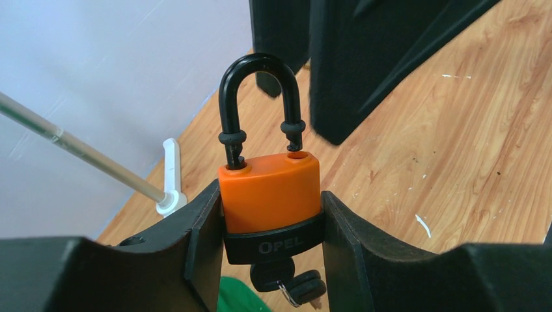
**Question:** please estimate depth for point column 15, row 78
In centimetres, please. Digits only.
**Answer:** 47.7

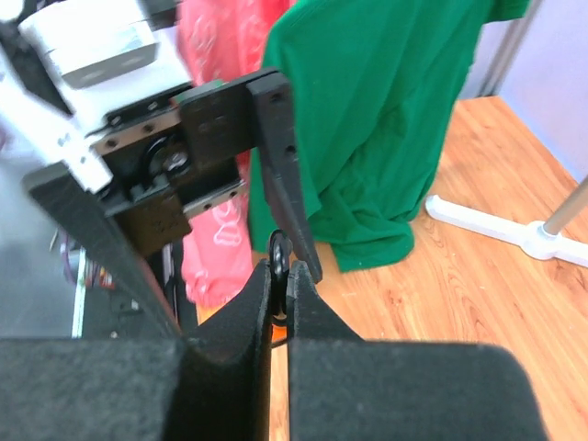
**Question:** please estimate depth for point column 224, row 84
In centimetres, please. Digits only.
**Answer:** 20.6

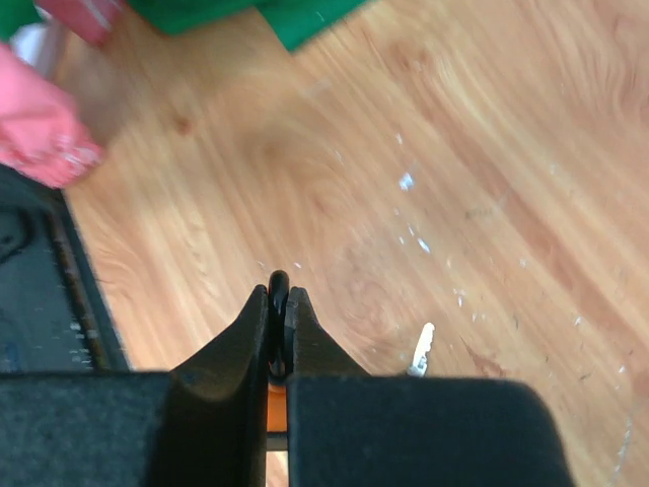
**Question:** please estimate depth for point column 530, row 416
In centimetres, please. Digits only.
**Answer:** 3.3

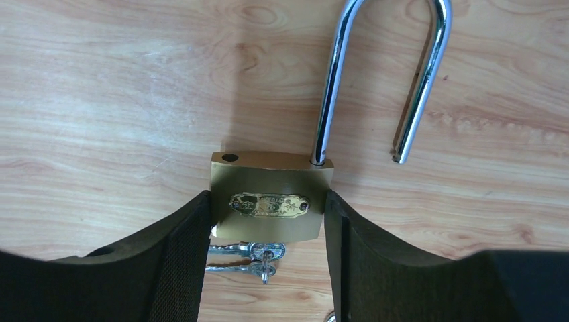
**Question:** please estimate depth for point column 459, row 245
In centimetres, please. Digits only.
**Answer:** 17.4

